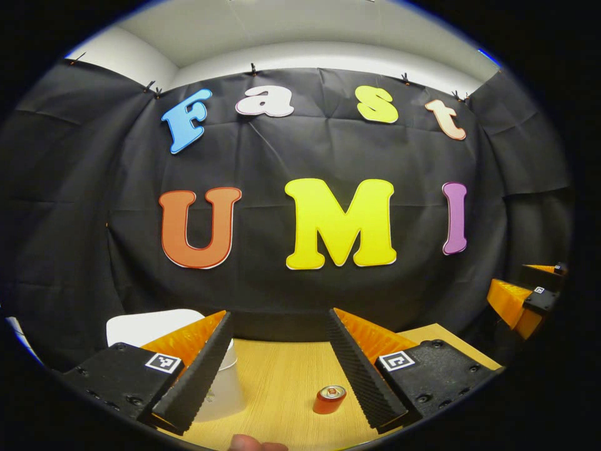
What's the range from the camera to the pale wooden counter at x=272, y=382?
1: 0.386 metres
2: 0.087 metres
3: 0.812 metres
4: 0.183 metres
1
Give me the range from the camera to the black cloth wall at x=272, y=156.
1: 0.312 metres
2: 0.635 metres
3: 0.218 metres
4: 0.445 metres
2
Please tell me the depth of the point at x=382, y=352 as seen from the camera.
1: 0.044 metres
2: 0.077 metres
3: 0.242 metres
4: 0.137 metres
2
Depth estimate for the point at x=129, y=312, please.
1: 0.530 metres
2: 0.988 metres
1
